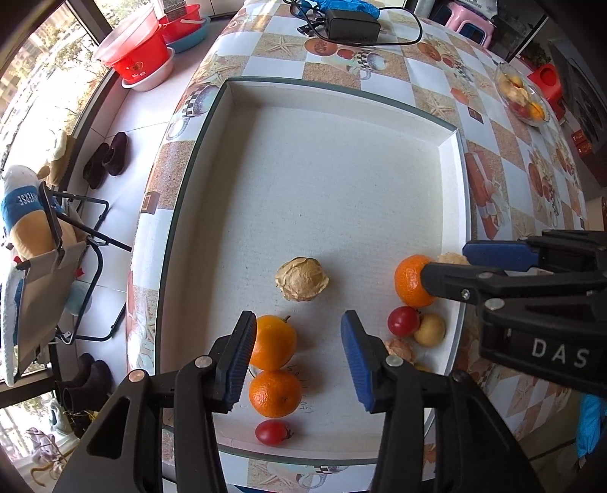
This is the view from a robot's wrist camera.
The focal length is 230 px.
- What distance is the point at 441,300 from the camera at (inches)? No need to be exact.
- Its depth is about 6 in.
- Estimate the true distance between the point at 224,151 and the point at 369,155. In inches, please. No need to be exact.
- About 5 in.
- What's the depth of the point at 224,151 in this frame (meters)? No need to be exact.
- That's 0.17 m.
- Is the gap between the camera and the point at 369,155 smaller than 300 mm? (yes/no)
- Yes.
